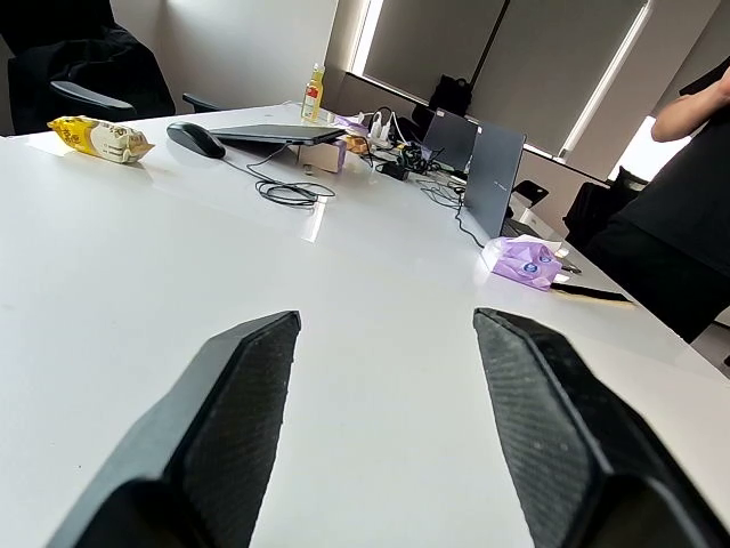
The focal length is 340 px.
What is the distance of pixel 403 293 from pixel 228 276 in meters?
0.207

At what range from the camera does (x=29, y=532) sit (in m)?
0.141

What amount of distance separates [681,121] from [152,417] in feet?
4.119

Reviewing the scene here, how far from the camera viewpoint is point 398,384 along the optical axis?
29.8 cm

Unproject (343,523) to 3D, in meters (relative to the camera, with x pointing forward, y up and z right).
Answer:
(0.190, -0.124, -0.018)

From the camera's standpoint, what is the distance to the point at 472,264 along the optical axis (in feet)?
2.097

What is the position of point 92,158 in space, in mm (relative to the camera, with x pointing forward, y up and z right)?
(444, 178, -364)

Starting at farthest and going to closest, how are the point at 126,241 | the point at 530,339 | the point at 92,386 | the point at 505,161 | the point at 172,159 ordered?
the point at 505,161
the point at 172,159
the point at 126,241
the point at 92,386
the point at 530,339

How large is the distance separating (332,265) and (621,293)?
0.724 meters

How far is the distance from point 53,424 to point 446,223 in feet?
2.504

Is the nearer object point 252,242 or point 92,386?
point 92,386

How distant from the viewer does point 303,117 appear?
1.285 metres

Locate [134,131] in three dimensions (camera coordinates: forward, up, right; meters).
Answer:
(0.457, 0.218, -0.320)

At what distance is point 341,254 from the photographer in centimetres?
47.6

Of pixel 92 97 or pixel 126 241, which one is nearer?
pixel 126 241

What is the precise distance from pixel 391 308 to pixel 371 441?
0.182 metres

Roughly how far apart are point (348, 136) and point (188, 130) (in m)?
0.582

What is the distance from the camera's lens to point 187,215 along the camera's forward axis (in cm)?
41.1

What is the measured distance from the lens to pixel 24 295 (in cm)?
23.7

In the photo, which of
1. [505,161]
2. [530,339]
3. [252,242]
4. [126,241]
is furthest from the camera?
[505,161]

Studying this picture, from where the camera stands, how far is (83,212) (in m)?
0.340

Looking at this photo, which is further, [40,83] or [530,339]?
[40,83]

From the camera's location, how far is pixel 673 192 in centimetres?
88.9
